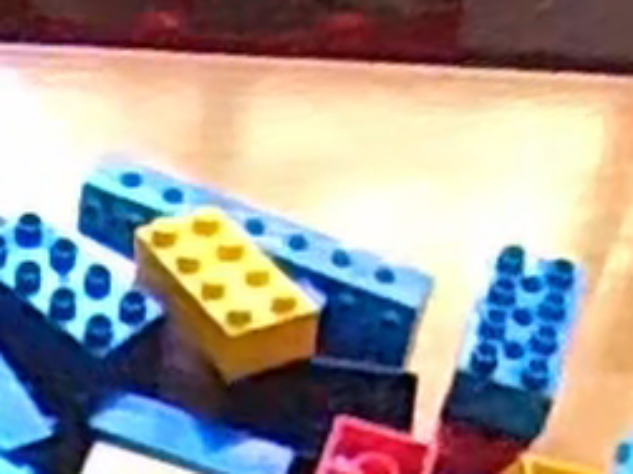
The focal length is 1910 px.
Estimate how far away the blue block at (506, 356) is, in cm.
60.8
